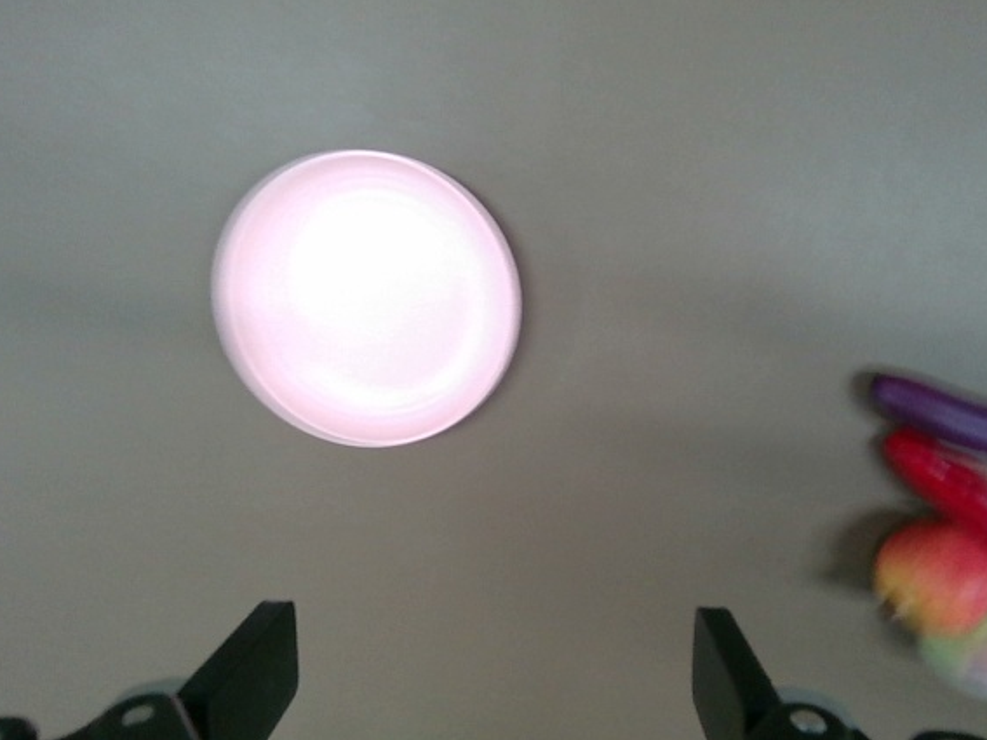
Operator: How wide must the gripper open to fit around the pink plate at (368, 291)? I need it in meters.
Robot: 0.207 meters
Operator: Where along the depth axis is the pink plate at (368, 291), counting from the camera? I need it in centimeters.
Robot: 46.4 centimeters
